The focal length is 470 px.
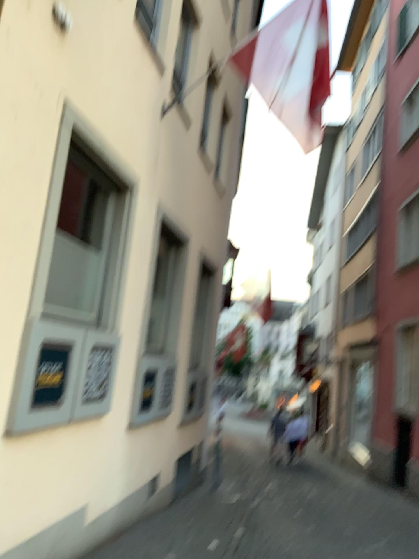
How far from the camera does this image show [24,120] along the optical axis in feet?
9.09

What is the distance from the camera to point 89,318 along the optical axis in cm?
377

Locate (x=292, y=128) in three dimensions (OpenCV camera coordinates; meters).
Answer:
(0.86, -1.48, 4.79)

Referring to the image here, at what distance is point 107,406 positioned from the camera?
421cm

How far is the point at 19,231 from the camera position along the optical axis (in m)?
2.81

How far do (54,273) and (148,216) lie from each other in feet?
5.10

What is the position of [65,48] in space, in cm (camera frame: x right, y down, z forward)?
(-97, -152, 316)

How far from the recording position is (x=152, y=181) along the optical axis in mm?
4887

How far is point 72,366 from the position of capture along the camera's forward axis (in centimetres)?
344

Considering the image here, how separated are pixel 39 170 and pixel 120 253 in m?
1.50

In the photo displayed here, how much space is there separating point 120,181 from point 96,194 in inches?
9.9

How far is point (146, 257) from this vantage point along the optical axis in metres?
4.78

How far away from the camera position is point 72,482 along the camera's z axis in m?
3.68

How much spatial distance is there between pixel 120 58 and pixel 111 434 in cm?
337

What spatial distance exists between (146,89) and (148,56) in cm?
34

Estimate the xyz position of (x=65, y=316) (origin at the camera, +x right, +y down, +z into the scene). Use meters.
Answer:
(-1.04, 0.31, 3.39)

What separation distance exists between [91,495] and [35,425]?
1.38 m

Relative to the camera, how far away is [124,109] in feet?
13.6
